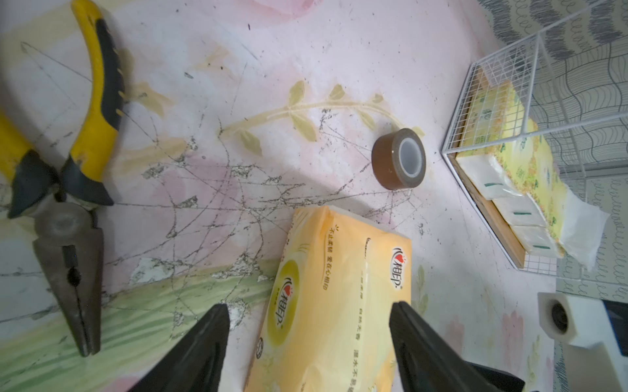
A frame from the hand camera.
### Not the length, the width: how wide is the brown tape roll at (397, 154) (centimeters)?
5.9

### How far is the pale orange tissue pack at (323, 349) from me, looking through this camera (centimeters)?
11.7

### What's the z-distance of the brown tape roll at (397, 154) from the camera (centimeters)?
21.0

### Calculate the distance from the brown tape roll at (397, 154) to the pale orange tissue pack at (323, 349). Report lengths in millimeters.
164

